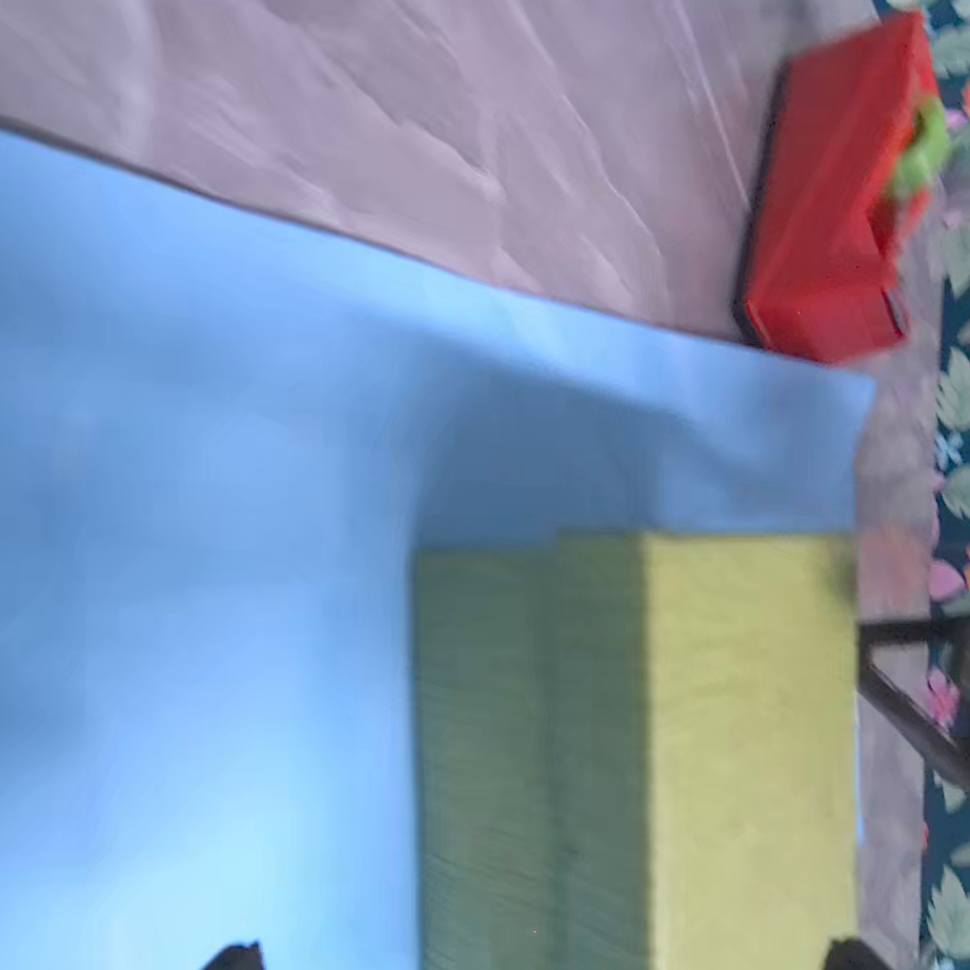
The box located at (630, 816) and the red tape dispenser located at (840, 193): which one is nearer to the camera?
the box
